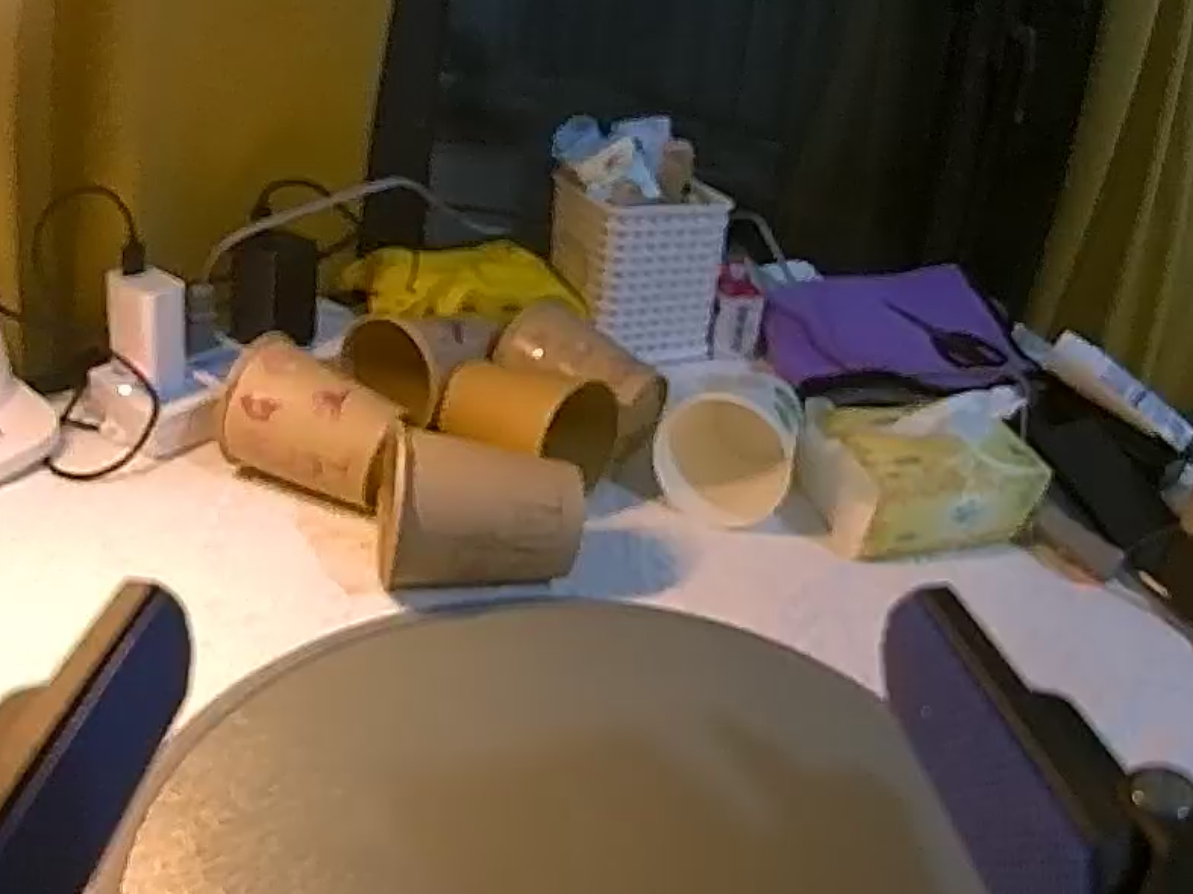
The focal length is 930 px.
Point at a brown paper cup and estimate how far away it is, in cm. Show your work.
Location: (472, 512)
Opposite edges: (379, 507), (581, 532)
Apparent size = √((581 − 379)² + (532 − 507)²) = 204 px
True size ≈ 8.8 cm
Distance = focal length × true size / apparent size = 930 × 8.8 / 204 = 40.1 cm
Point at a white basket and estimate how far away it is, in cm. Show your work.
Location: (640, 265)
Opposite edges: (553, 262), (717, 275)
Apparent size = √((717 − 553)² + (275 − 262)²) = 165 px
True size ≈ 11.6 cm
Distance = focal length × true size / apparent size = 930 × 11.6 / 165 = 65.4 cm
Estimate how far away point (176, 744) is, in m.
0.296
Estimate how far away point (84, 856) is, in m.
0.080
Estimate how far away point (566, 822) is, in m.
0.291
